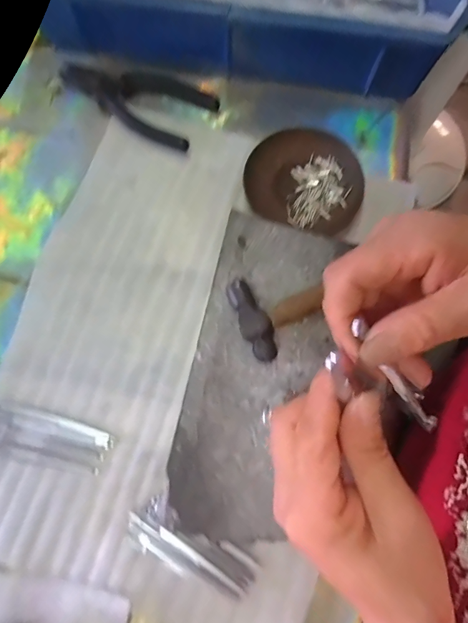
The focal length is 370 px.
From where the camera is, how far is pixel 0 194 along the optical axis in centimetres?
37.4

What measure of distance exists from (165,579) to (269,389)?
0.179 m

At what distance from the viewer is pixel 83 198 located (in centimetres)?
36.6

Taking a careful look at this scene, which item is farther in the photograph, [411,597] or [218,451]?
[218,451]

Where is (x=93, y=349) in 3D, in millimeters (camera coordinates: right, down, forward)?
(-130, 35, 342)

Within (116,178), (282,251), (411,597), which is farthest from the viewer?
(116,178)

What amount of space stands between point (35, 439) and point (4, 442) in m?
0.026

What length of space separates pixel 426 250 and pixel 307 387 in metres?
0.151

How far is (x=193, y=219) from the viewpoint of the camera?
371 millimetres

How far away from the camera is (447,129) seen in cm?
108.0

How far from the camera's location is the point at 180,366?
0.343m

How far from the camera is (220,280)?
0.985 ft

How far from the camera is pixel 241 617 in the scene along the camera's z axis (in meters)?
0.293

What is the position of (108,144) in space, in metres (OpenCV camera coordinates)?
(-0.129, -0.171, 0.381)

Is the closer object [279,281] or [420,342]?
[420,342]

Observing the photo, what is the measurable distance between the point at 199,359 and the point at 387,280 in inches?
6.38

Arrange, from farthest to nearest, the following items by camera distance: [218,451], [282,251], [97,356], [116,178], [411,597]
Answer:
[116,178] > [97,356] > [282,251] > [218,451] > [411,597]

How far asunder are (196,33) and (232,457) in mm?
394

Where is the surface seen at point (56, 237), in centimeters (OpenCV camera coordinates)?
(-17.2, -7.2, 35.9)

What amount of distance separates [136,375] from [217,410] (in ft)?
0.323

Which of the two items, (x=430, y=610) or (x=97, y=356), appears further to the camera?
(x=97, y=356)

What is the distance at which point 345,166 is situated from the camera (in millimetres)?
374

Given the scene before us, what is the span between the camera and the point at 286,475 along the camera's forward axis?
17.8 centimetres
